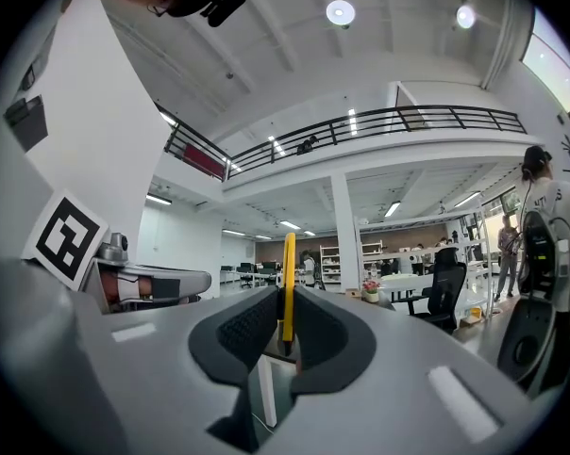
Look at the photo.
From where the picture was taken, point (314,148) is about 7.5 ft away.
The depth of point (169,238) is 9.2 ft.
The depth of point (407,238) is 14.6 ft.
Ranking point (164,217) and point (164,177) by depth, the farther comes out as point (164,217).
The estimated depth of point (177,253) from the camera is 9.7 ft.
The distance between the lens and point (368,183) is 8.1 ft.
